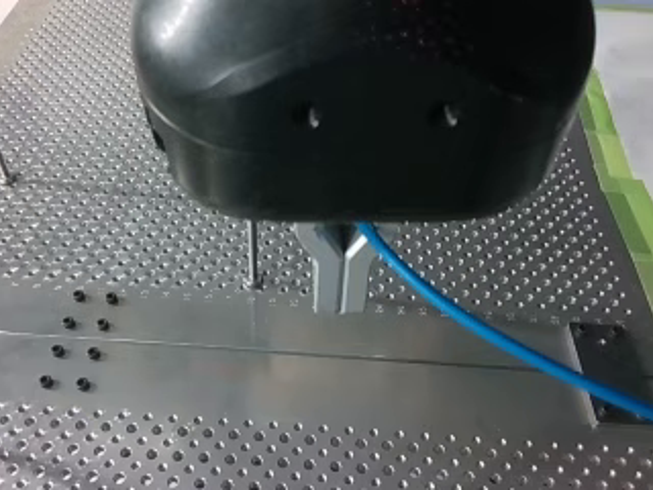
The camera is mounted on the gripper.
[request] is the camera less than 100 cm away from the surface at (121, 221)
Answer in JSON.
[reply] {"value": true}
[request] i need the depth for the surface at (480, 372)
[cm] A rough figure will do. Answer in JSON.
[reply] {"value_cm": 54}
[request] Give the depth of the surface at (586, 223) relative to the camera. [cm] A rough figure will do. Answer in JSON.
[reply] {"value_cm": 68}
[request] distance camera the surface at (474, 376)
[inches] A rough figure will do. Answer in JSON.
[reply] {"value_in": 21}
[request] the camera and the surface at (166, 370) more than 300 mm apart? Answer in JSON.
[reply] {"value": true}
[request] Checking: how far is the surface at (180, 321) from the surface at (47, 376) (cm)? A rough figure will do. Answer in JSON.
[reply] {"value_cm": 12}
